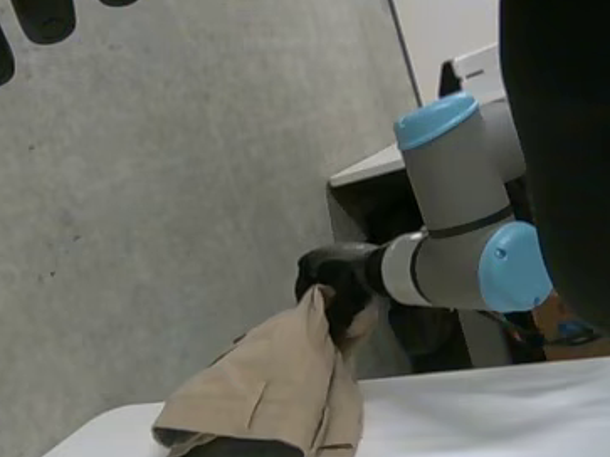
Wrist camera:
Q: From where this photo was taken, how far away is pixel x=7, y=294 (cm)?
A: 81.6 centimetres
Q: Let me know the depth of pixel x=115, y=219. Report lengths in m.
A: 1.026 metres
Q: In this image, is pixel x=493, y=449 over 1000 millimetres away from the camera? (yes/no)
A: no
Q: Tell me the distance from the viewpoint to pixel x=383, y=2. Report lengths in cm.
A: 264.1 centimetres
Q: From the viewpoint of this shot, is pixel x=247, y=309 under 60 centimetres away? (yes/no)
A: no
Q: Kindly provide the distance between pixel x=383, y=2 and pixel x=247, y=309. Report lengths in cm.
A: 174.5 centimetres
